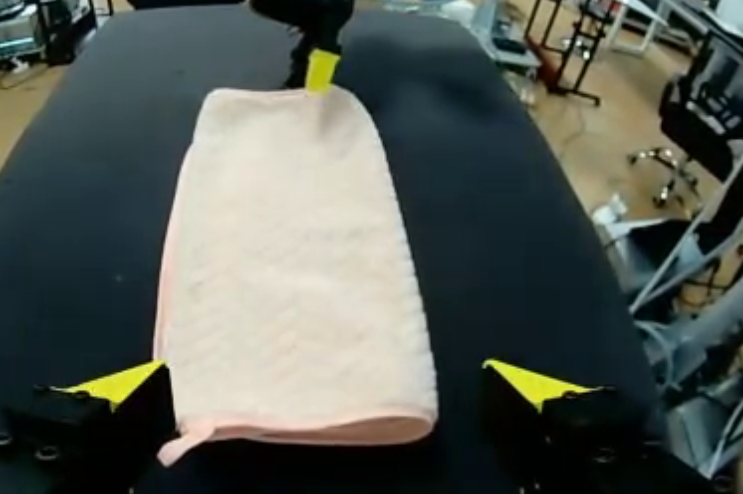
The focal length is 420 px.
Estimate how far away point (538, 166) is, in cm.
44.6
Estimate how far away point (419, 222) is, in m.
0.378
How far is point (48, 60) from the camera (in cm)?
180.2
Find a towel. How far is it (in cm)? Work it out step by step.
Location: (291, 263)
Opposite edges: (160, 279), (410, 257)
Size in the image = √((410 - 160)² + (279 - 257)²) = 251 px
Actual size ≈ 18.6 cm
Depth = focal length × actual size / size in the image = 420 × 18.6 / 251 = 31.1 cm
